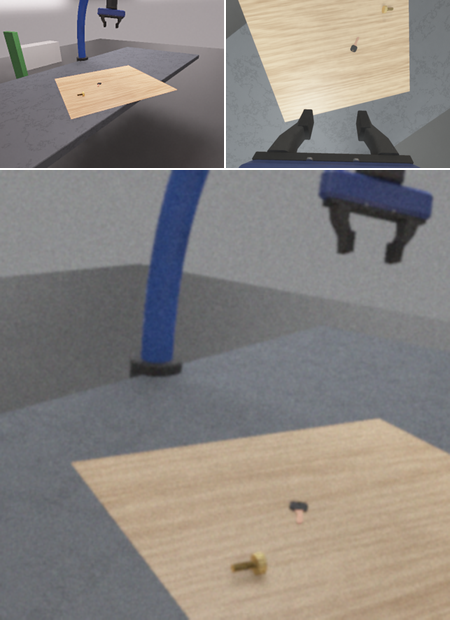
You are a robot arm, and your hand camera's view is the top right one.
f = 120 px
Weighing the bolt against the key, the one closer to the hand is the key.
